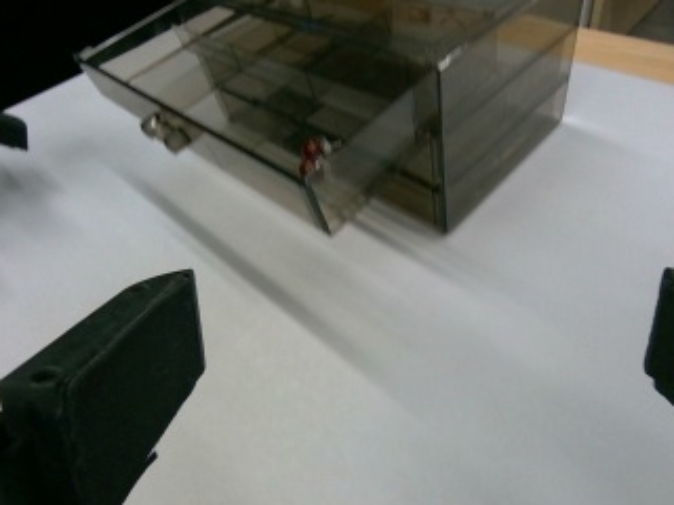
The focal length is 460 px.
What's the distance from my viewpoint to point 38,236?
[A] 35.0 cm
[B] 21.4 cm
A
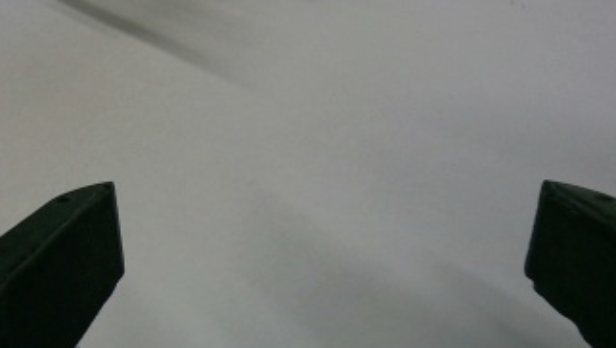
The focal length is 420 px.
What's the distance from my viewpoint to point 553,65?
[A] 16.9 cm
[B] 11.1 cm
A
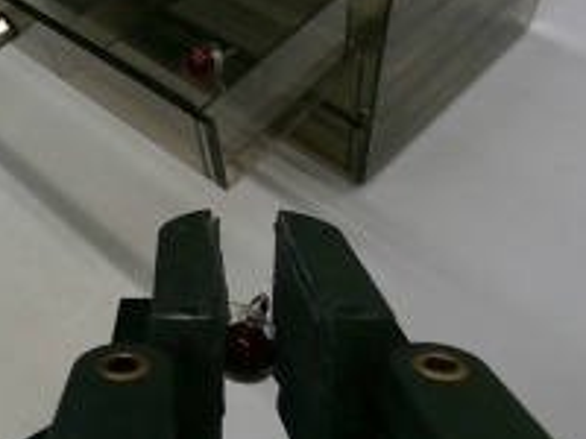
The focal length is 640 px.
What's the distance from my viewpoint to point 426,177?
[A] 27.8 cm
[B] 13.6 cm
A
